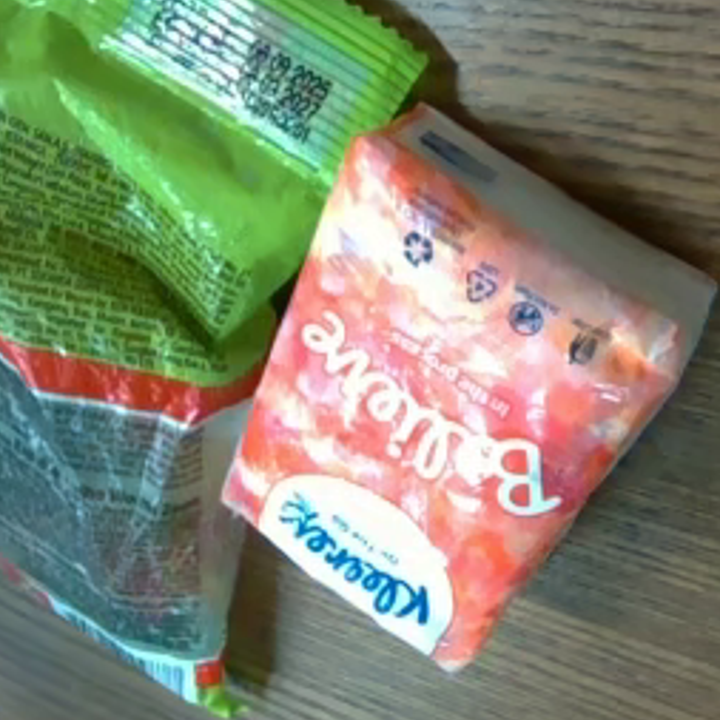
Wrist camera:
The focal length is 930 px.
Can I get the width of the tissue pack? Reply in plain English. Side to side, the width of the tissue pack is about 0.052 meters.
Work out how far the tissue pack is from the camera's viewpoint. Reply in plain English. The picture puts the tissue pack at a depth of 0.130 meters.
